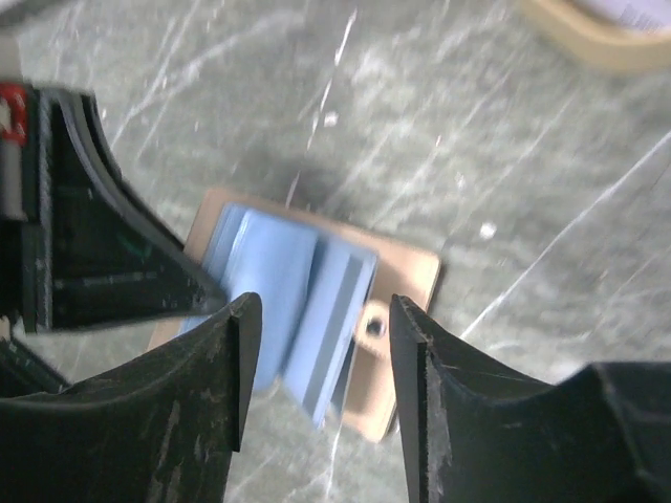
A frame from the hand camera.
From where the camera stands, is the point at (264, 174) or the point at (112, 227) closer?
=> the point at (112, 227)
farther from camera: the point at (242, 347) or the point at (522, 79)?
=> the point at (522, 79)
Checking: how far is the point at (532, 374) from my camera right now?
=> around 8.5 inches
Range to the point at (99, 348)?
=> around 13.9 inches
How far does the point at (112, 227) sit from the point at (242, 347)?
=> around 4.3 inches
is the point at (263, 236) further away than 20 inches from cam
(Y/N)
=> N
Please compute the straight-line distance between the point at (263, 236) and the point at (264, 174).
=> around 2.9 inches
